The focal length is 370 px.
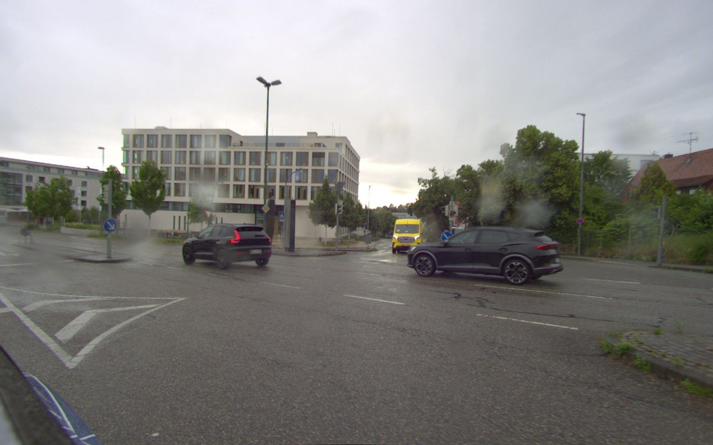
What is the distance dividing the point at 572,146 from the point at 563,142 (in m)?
0.82

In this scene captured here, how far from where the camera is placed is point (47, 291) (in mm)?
8797

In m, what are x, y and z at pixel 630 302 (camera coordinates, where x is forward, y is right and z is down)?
(7.41, 5.59, 1.58)

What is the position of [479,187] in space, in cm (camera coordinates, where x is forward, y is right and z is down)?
(4852, 1681, -426)

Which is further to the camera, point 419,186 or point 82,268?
point 419,186

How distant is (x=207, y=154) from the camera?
249 feet

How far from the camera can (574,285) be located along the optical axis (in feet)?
31.5

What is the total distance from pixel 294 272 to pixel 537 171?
28303mm

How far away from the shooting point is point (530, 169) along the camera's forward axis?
3195 cm

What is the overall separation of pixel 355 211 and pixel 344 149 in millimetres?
25737

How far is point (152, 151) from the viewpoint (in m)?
77.7

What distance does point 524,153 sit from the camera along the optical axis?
1298 inches

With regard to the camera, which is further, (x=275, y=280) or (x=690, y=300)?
(x=275, y=280)

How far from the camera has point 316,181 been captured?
7262 centimetres

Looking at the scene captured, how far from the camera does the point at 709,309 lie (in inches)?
263

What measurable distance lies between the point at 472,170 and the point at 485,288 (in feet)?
144

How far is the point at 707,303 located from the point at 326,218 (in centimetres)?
3494

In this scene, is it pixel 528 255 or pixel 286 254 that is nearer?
pixel 528 255

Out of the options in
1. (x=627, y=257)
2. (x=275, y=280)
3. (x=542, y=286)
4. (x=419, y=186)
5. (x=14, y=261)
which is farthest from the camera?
(x=419, y=186)

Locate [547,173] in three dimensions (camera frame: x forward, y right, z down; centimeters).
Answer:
(3156, 1676, -394)

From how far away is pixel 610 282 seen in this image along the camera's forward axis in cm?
1046

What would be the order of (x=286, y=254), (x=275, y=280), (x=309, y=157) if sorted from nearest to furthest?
(x=275, y=280) < (x=286, y=254) < (x=309, y=157)

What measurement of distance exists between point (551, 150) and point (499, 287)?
28.1 m
